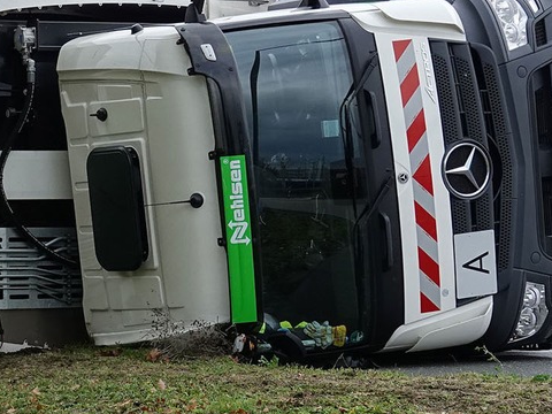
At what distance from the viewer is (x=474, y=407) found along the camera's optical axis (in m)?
6.89

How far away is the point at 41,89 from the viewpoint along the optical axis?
32.0ft

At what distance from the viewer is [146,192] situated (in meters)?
9.09

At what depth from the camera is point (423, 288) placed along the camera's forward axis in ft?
30.4

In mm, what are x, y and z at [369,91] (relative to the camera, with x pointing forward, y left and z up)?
(9181, -558, 689)

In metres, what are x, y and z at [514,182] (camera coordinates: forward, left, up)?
(9.68, -1.49, 0.16)

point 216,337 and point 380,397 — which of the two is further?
point 216,337

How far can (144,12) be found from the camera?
10.3 meters

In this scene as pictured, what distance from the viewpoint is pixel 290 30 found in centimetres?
936

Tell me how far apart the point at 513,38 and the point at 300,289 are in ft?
7.28

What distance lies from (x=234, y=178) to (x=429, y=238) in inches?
49.6

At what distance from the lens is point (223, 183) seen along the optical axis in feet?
29.4

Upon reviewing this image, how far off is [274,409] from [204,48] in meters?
2.78

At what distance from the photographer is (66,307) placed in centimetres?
996

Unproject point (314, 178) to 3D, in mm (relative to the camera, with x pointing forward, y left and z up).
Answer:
(9180, -229, 168)

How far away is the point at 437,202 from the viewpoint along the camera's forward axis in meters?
9.30

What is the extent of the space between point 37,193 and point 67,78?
84 centimetres

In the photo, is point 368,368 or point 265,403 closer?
point 265,403

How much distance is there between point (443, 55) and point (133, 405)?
3.27 metres

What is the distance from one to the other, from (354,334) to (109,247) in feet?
5.11
